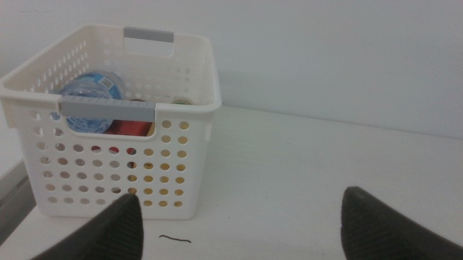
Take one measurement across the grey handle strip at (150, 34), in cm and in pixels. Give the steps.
Physical size: about 7.2 cm
Edge pixels: (123, 31), (173, 37)
Size in the image = sqrt((173 - 123)^2 + (37 - 31)^2) = 50 px
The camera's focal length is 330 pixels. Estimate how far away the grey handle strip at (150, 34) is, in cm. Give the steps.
Distance = focal length * physical size / size in the image = 330 * 7.2 / 50 = 47.5 cm
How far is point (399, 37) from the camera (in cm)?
56.0
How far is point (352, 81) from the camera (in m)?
0.604
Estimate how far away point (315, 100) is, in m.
0.628
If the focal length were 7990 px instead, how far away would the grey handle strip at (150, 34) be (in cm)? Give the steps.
Distance = focal length * physical size / size in the image = 7990 * 7.2 / 50 = 1150.6 cm
